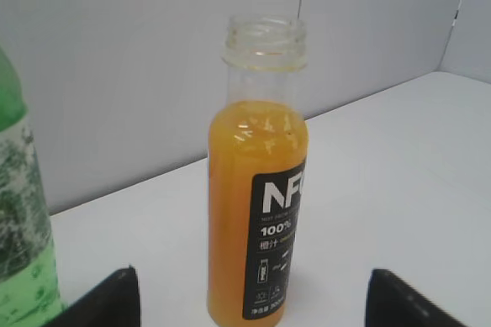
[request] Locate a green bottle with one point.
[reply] (7,227)
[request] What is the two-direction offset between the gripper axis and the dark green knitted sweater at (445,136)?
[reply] no dark green knitted sweater visible
